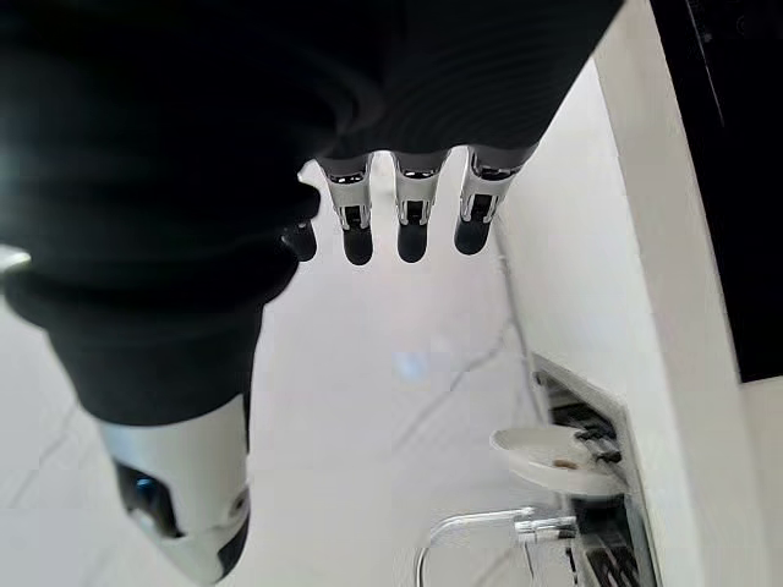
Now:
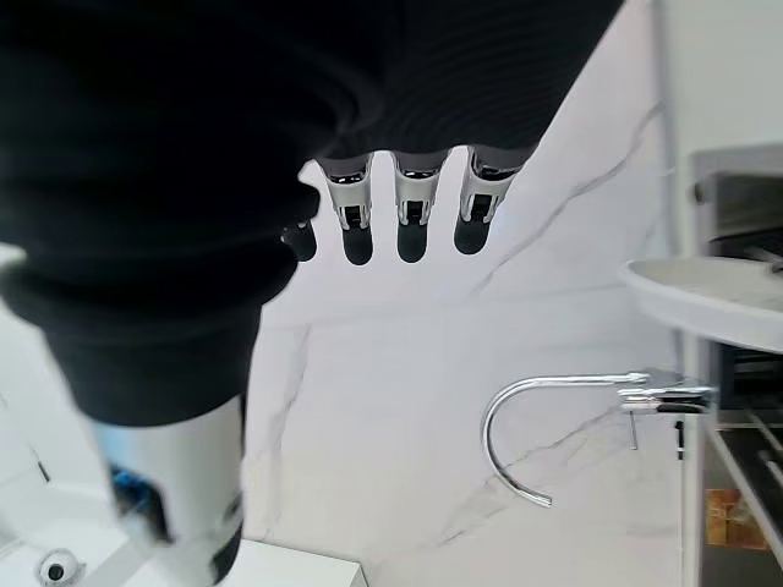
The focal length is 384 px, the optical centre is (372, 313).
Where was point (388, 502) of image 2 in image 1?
out of view
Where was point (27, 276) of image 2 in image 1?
on the gripper
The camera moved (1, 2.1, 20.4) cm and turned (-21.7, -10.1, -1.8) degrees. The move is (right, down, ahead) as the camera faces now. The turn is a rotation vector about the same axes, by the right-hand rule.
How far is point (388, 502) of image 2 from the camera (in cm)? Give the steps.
In image 1: out of view, so can't triangulate
Depth by eye ≈ 71.9 cm
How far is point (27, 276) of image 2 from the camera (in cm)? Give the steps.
In image 1: it moves with the camera, so can't triangulate
Depth by eye ≈ 4.7 cm
